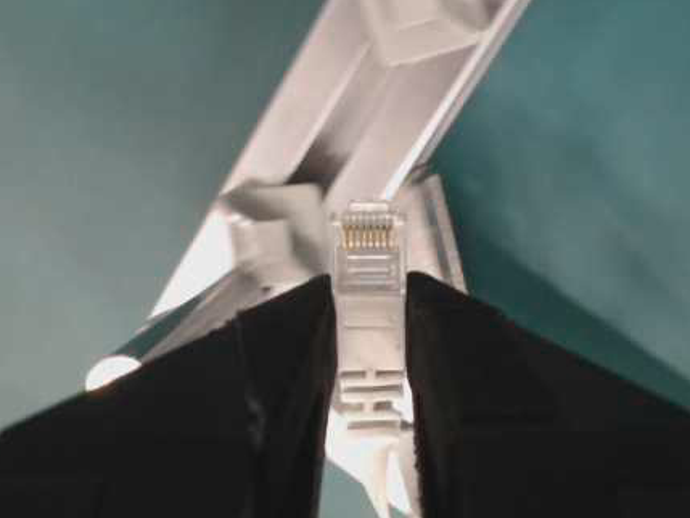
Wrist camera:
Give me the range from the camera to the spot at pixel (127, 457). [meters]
Around 0.082 meters
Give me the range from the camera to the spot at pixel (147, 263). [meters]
Around 0.255 meters
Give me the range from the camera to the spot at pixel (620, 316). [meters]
Around 0.220 meters
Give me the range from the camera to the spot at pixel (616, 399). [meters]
Around 0.094 meters
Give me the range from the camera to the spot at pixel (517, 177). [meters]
Around 0.221 meters
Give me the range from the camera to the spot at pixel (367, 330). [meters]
Around 0.155 meters
